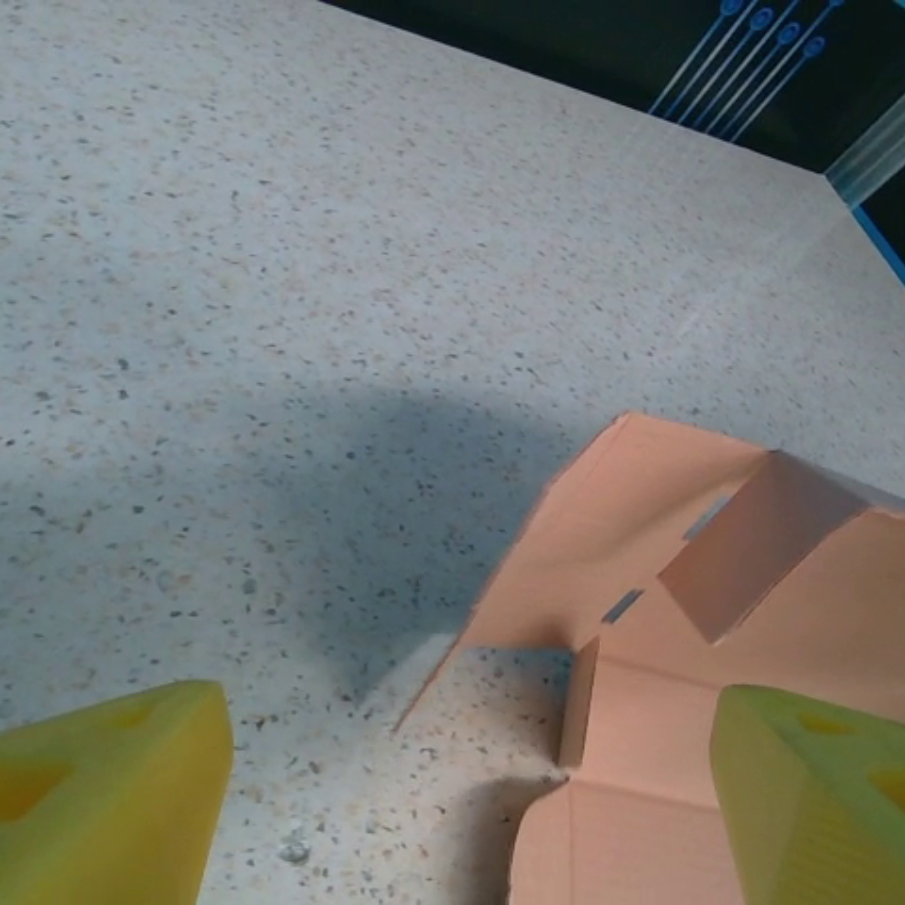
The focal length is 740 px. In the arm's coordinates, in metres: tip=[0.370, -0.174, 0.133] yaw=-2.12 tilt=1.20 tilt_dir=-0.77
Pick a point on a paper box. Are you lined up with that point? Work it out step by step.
Paper box: at (696, 560)
Going straight down, the gripper lands at: (225, 862)
Offset right in the image ≈ 0.083 m
Offset up in the image ≈ 0.062 m
Image right, in the arm's axes = (cos(yaw), sin(yaw)) = (cos(-2.12), sin(-2.12)) = (-0.522, -0.853)
Image up, in the arm's axes = (-sin(yaw), cos(yaw)) = (0.853, -0.522)
Move = offset right × image right + offset up × image up = 0.083 × (-0.522, -0.853) + 0.062 × (0.853, -0.522) = (0.010, -0.103) m
Goal = tip + move = (0.370, -0.174) + (0.010, -0.103) = (0.380, -0.277) m
Length of the move = √(0.010² + (-0.103)²) = 0.103 m
Lined up (within 0.02 m)? 0.103 ≥ 0.02, so no
